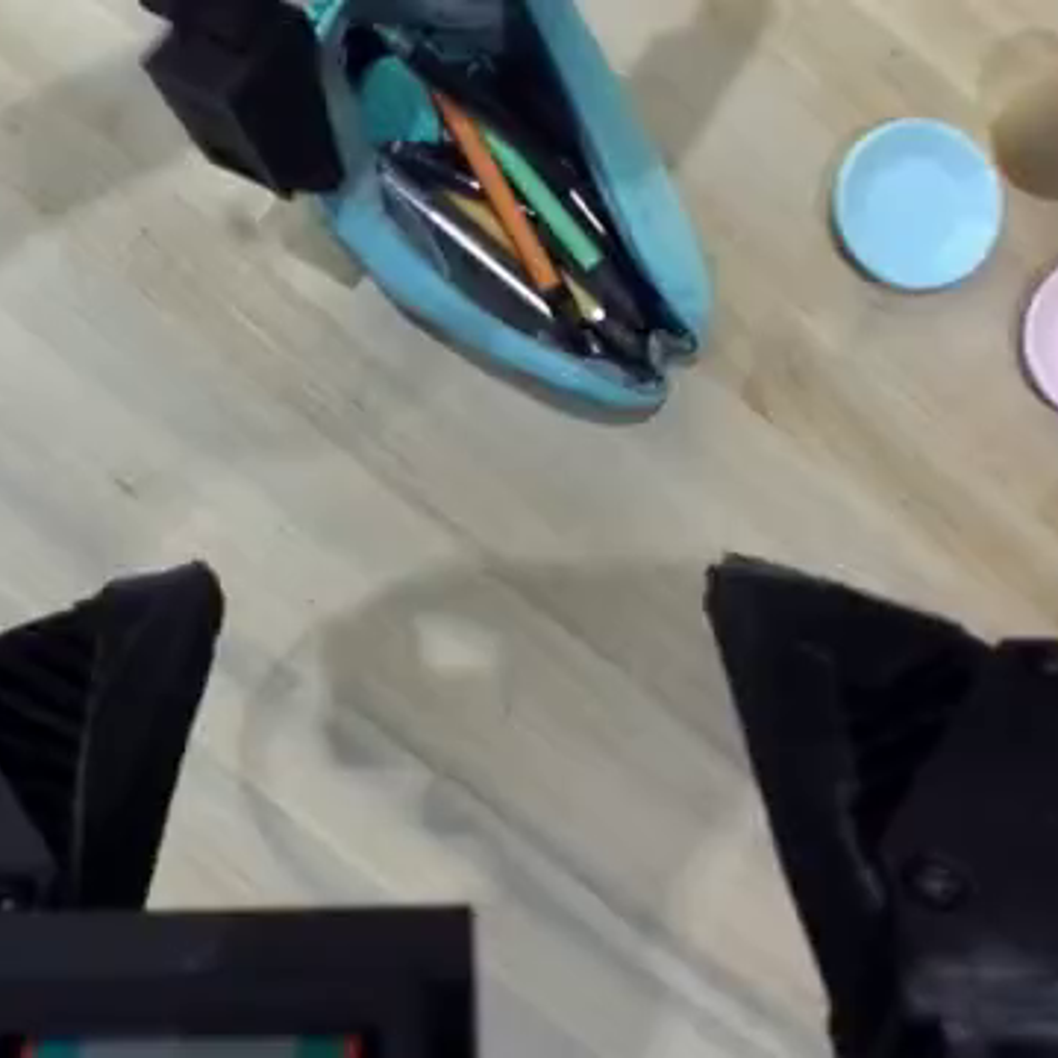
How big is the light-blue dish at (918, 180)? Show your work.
Actual size ≈ 8.0 cm
Opposite edges: (918, 119), (918, 289)
Size in the image = 289 - 119 = 170 px
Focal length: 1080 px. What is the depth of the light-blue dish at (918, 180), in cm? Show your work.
Distance from the camera = focal length · actual size / size in the image = 1080 · 8.0 / 170 = 50.8 cm
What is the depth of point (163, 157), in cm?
49.4
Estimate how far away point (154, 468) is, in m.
0.49
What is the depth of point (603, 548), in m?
0.50
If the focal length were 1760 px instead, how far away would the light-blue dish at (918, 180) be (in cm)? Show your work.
Distance from the camera = focal length · actual size / size in the image = 1760 · 8.0 / 170 = 82.8 cm
